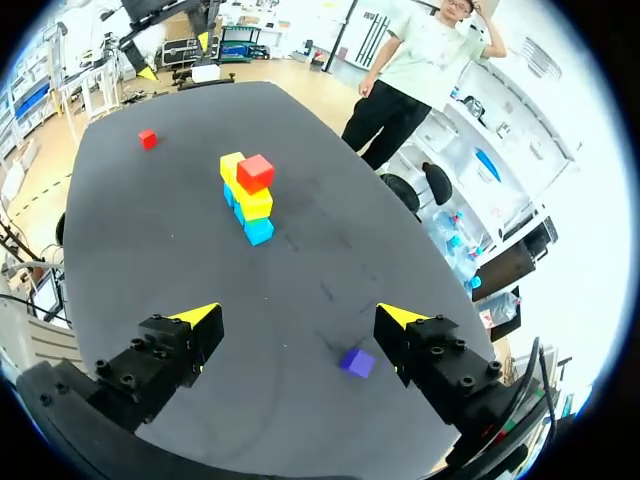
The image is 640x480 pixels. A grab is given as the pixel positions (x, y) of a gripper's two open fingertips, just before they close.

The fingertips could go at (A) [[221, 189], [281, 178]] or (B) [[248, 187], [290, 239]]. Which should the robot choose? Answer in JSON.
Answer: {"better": "A", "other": "finger_hits_object"}

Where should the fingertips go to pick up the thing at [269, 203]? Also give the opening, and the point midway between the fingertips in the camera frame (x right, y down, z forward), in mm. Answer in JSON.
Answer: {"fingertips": [[217, 182], [283, 178]], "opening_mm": 81, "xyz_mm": [-66, -64, 243]}

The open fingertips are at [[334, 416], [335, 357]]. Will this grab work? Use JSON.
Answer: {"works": false, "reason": "slips"}

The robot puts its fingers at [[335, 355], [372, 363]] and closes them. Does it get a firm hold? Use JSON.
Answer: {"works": true}

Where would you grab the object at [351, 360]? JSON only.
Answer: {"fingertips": [[350, 334], [356, 392]]}

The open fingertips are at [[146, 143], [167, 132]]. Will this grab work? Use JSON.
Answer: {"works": false, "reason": "finger_hits_object"}

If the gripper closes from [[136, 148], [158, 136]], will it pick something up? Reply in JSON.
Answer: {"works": true}

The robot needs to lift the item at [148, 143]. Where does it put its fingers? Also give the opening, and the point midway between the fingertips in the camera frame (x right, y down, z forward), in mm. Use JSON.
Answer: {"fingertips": [[137, 146], [160, 137]], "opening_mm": 58, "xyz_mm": [-336, -195, 329]}

